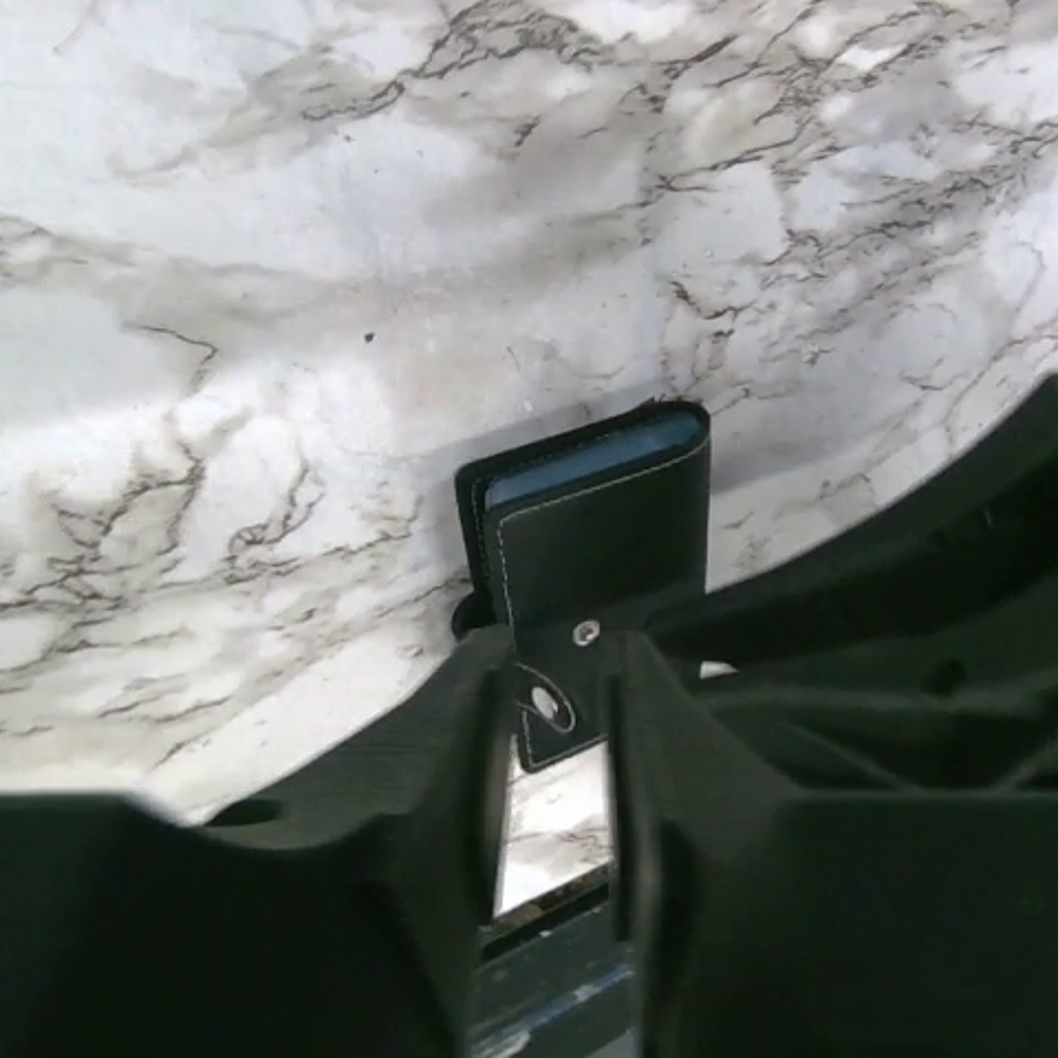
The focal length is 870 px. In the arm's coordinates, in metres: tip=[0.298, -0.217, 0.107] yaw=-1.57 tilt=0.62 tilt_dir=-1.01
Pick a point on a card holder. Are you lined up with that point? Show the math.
Card holder: at (583, 523)
Going straight down, the gripper lands at: (381, 451)
Error right in the image ≈ 0.045 m
Error up in the image ≈ -0.023 m
Image right, in the arm's axes = (cos(yaw), sin(yaw)) = (cos(-1.57), sin(-1.57)) = (0.001, -1.000)
Image up, in the arm's axes = (-sin(yaw), cos(yaw)) = (1.000, 0.001)
Move = error right × image right + error up × image up = 0.045 × (0.001, -1.000) + (-0.023) × (1.000, 0.001) = (-0.023, -0.045) m
New position = tip + move = (0.298, -0.217) + (-0.023, -0.045) = (0.275, -0.262) m
Distance to move = √((-0.023)² + (-0.045)²) = 0.051 m
Lined up (within 0.02 m)? 0.051 ≥ 0.02, so no
